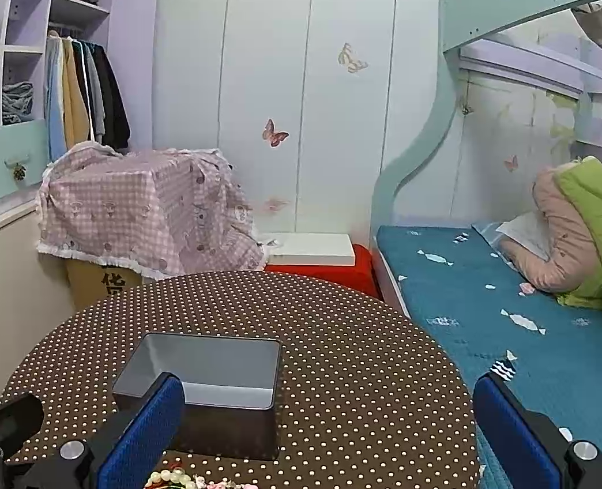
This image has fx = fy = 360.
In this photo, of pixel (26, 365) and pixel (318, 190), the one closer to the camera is pixel (26, 365).
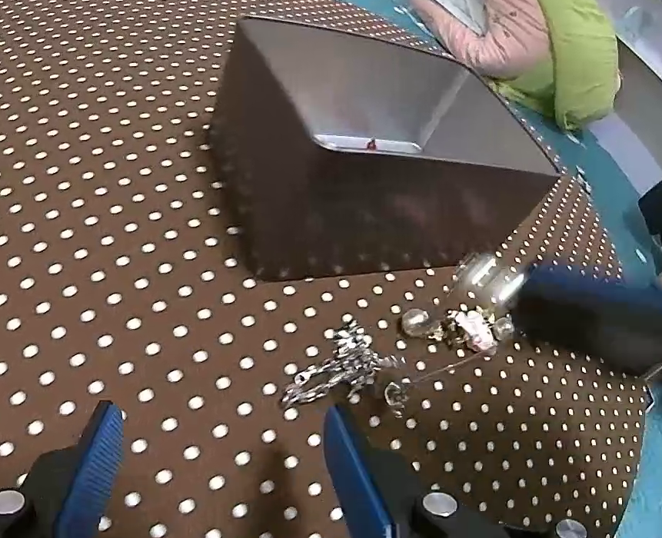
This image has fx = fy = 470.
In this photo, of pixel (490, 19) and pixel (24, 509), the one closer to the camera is pixel (24, 509).
